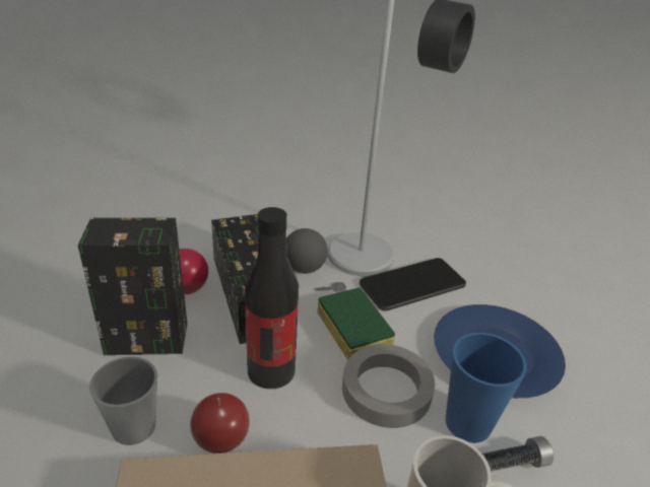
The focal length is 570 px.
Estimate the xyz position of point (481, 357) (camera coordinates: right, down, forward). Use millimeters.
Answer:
(178, 130, 643)

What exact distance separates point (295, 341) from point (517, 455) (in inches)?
10.68

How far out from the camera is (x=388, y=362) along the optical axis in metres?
0.720

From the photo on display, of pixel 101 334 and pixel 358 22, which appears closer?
pixel 101 334

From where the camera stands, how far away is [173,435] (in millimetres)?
624

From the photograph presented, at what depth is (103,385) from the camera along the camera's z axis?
23.72 inches

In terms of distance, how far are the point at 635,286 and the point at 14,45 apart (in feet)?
5.736

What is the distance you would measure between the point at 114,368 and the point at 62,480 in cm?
11.8

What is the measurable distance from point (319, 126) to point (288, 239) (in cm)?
56.1

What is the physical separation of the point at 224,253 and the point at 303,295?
0.133 m

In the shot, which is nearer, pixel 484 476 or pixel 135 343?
pixel 484 476

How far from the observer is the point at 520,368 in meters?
0.600

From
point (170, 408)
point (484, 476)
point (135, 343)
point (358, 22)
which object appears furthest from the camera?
point (358, 22)

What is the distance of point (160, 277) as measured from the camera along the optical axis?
0.649 m

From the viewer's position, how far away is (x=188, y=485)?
20.59 inches

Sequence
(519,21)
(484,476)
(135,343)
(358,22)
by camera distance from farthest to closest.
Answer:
(519,21)
(358,22)
(135,343)
(484,476)

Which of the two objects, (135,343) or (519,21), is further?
(519,21)

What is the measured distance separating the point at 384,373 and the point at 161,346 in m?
0.282

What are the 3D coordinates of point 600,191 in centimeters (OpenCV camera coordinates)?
(56.0, -10.6, 115.1)

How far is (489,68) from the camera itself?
5.819ft

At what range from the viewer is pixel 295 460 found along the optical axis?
55.1 cm

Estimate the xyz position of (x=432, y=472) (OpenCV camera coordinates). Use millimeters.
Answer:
(103, 221, 547)

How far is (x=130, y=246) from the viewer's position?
62.1cm
